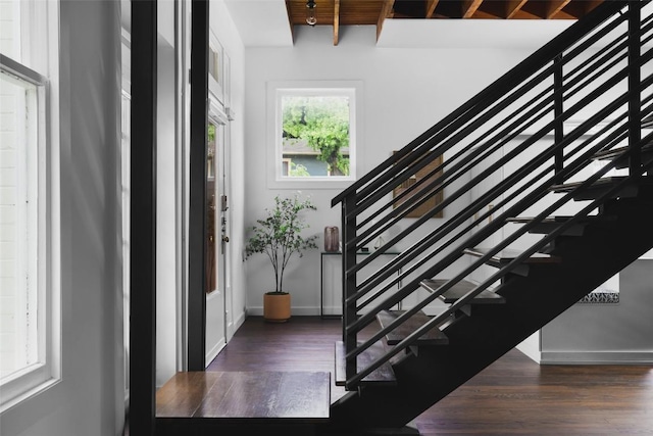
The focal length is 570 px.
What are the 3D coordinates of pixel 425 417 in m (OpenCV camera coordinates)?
(0.56, 1.11, 3.17)

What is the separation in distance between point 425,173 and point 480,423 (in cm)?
363

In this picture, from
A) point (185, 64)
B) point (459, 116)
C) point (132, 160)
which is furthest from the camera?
point (185, 64)

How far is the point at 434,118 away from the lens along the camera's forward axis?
6.26m

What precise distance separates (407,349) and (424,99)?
165 inches

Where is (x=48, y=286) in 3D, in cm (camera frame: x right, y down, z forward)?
(-92, 23, 188)

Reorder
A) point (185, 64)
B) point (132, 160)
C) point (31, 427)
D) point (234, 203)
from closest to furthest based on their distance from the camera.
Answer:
point (31, 427) < point (132, 160) < point (185, 64) < point (234, 203)

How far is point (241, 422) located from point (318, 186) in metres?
4.28

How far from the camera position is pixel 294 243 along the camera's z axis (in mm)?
6109

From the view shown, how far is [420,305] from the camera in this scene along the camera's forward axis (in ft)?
7.68

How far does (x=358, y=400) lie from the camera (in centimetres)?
248

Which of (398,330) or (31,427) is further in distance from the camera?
(398,330)

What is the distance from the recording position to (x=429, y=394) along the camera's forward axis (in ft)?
8.24

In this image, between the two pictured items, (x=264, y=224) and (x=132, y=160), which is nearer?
(x=132, y=160)

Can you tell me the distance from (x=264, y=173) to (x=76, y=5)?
14.3 ft

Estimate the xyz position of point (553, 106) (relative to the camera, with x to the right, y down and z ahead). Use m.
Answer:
(1.18, -0.58, 2.93)

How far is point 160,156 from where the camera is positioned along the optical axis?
126 inches

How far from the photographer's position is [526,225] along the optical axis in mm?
2410

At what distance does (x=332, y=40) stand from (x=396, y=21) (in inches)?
39.0

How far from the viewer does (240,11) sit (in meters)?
5.11

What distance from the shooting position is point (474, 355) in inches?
97.5

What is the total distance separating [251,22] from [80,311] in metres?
4.04

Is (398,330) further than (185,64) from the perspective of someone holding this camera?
No
